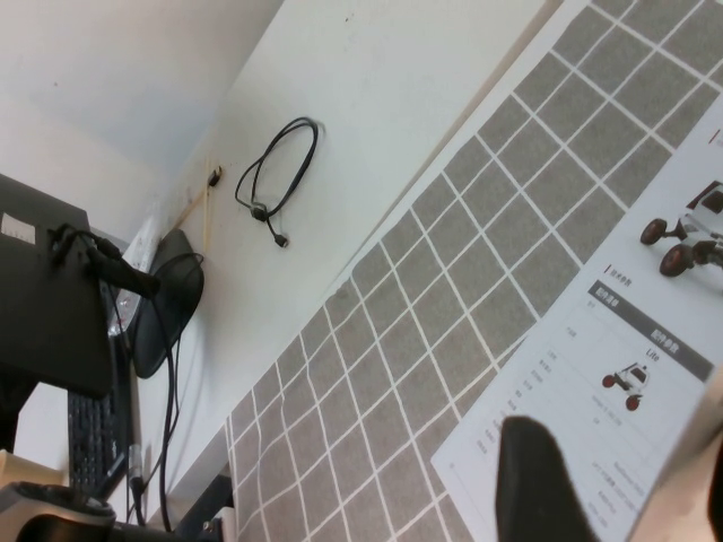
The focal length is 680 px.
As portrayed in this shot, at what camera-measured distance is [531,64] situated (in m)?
0.528

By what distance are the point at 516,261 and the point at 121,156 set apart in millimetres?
1054

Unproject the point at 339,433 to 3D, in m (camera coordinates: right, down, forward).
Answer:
(-0.015, 0.116, 0.538)

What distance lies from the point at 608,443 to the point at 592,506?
0.033m

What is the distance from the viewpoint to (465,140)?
56.1cm

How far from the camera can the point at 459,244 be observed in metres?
0.514

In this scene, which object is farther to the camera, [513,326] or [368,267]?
[368,267]

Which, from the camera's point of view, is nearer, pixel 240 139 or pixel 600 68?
pixel 600 68

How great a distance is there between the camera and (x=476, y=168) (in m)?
0.534

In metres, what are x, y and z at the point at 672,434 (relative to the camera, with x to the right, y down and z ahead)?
(0.150, 0.071, 0.330)

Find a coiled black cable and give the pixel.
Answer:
[271,175]

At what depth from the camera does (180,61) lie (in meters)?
1.199

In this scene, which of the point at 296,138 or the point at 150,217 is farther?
the point at 150,217

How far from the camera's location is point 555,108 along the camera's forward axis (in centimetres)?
48.7

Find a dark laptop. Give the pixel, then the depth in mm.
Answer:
(44, 283), 824 mm

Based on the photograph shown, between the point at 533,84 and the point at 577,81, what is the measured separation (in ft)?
0.147

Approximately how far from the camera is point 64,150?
1284mm

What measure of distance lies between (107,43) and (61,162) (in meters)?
0.267

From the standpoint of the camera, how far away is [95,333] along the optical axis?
813mm
